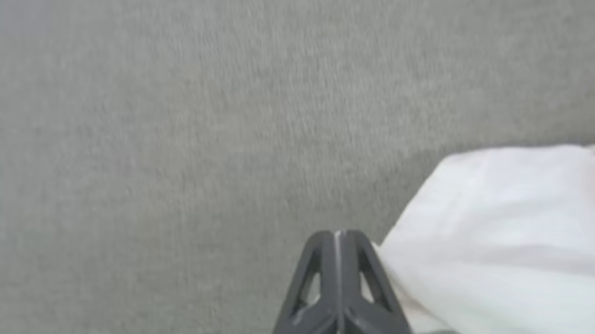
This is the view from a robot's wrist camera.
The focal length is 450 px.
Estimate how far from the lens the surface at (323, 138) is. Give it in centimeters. approximately 22.1 centimeters
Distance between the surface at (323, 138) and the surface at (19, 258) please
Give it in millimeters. approximately 161 millimeters
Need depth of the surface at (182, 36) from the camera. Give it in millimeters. approximately 259 millimeters
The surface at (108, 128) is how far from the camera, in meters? approximately 0.247 meters
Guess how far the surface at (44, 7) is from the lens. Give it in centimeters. approximately 28.7 centimeters
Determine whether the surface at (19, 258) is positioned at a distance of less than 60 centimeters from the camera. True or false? true
